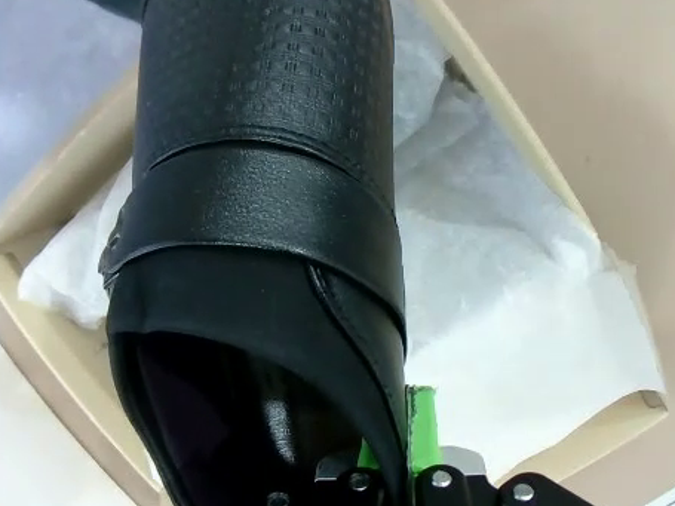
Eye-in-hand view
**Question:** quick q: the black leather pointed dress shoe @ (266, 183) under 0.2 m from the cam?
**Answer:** Yep.

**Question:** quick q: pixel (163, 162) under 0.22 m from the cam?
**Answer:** Yep.

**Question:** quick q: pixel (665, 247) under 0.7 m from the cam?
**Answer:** Yep.

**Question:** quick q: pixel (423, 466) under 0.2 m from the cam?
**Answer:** Yep.

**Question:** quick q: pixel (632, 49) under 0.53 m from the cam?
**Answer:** Yep.

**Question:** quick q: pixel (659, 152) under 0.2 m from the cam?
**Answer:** Nope.

